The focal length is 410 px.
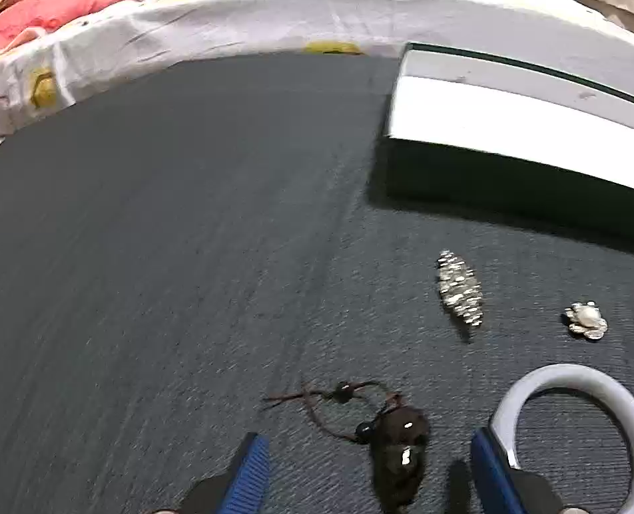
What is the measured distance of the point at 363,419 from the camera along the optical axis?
5.07 inches

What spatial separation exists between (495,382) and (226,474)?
10.2 cm

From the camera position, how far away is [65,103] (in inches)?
24.38

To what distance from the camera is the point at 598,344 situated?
0.466 feet

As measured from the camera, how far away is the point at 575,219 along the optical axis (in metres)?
0.19

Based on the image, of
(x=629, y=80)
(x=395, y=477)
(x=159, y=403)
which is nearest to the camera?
(x=395, y=477)

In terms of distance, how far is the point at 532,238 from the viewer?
0.626ft

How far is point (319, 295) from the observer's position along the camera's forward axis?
170 mm

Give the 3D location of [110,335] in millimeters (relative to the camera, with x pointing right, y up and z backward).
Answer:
(-93, -30, -163)

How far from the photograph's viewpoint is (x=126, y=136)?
0.32 m

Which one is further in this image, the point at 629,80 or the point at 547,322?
the point at 629,80

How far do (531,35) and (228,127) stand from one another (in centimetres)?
41.8

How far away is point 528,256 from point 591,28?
47.4 centimetres

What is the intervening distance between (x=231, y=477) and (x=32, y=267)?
0.20 metres

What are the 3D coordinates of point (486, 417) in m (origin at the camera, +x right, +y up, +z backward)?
(0.059, -0.055, -0.125)

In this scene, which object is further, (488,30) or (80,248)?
(488,30)

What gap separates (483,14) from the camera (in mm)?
443
